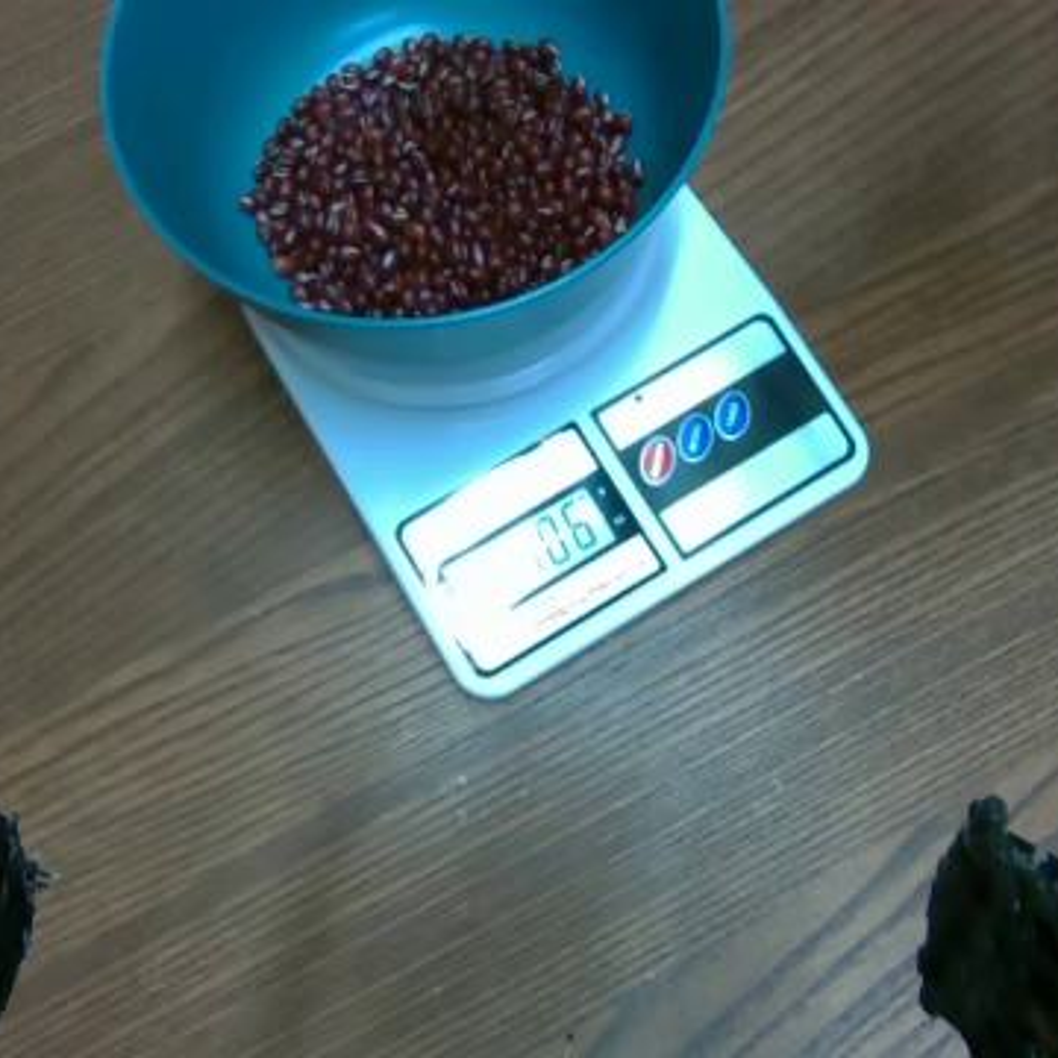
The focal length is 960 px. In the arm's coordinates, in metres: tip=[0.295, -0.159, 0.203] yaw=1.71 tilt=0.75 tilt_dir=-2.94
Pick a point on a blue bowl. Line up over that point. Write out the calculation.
Blue bowl: at (213, 60)
Spot straight below the gripper: (527, 834)
Error right in the picture ≈ -0.094 m
Error up in the picture ≈ 0.226 m
Picture right, in the arm's axes = (cos(yaw), sin(yaw)) = (cos(1.71), sin(1.71)) = (-0.139, 0.990)
Picture up, in the arm's axes = (-sin(yaw), cos(yaw)) = (-0.990, -0.139)
Move = error right · picture right + error up · picture up = -0.094 · (-0.139, 0.990) + 0.226 · (-0.990, -0.139) = (-0.211, -0.124) m
Goal = tip + move = (0.295, -0.159) + (-0.211, -0.124) = (0.084, -0.283) m
Length of the move = √((-0.211)² + (-0.124)²) = 0.245 m
Lined up before moving (within 0.02 m)? 0.245 ≥ 0.02, so no
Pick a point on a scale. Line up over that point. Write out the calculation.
Scale: at (565, 483)
Spot straight below the gripper: (527, 834)
Error right in the picture ≈ 0.013 m
Error up in the picture ≈ 0.107 m
Picture right, in the arm's axes = (cos(yaw), sin(yaw)) = (cos(1.71), sin(1.71)) = (-0.139, 0.990)
Picture up, in the arm's axes = (-sin(yaw), cos(yaw)) = (-0.990, -0.139)
Move = error right · picture right + error up · picture up = 0.013 · (-0.139, 0.990) + 0.107 · (-0.990, -0.139) = (-0.108, -0.002) m
Goal = tip + move = (0.295, -0.159) + (-0.108, -0.002) = (0.187, -0.161) m
Length of the move = √((-0.108)² + (-0.002)²) = 0.108 m
Lined up before moving (within 0.02 m)? 0.108 ≥ 0.02, so no
